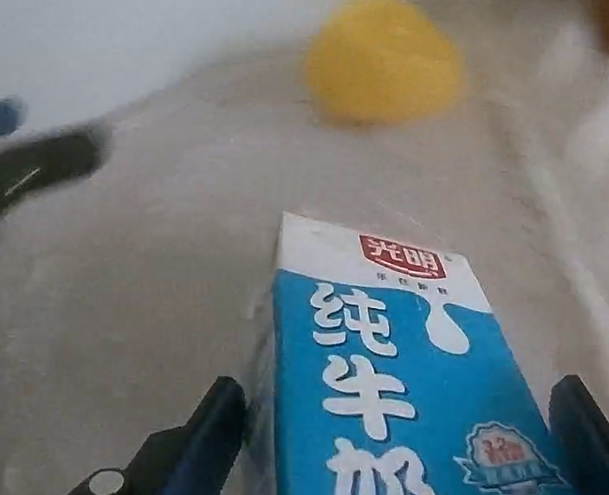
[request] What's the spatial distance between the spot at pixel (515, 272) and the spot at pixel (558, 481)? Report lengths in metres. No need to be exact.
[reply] 0.11
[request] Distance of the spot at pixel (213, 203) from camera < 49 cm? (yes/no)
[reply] Yes
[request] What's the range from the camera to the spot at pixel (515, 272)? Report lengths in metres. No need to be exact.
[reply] 0.18
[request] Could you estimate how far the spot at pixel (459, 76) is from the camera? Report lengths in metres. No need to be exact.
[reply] 0.21
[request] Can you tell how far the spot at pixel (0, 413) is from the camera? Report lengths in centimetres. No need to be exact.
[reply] 25
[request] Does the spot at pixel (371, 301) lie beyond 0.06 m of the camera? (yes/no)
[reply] Yes
